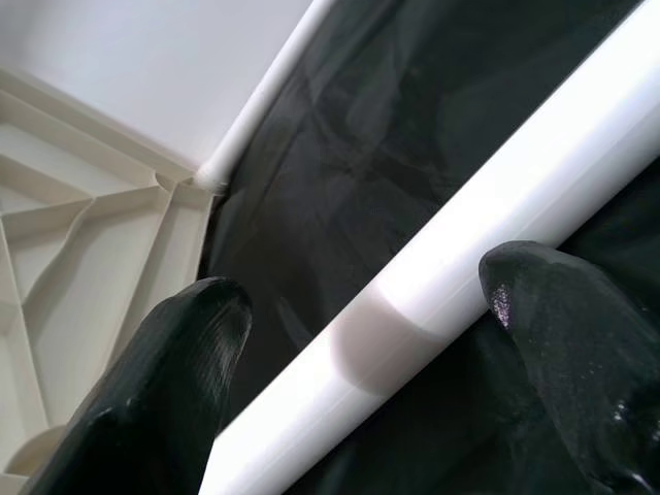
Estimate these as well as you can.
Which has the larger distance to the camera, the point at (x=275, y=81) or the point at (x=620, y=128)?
the point at (x=275, y=81)
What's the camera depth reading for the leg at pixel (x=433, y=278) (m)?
0.115 m
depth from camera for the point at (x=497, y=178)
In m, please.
0.110 m
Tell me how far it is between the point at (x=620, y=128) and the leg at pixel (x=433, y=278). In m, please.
0.057 m
